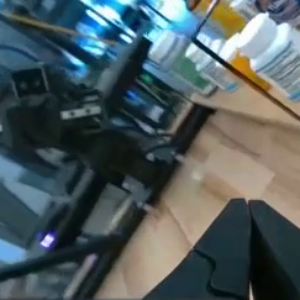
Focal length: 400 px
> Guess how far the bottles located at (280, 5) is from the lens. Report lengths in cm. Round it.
45
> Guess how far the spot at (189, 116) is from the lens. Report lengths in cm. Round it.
78
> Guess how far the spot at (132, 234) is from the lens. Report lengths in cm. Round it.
76
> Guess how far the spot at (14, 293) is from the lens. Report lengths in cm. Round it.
76
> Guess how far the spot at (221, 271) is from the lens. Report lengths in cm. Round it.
7
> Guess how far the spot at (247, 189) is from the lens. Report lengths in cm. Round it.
48
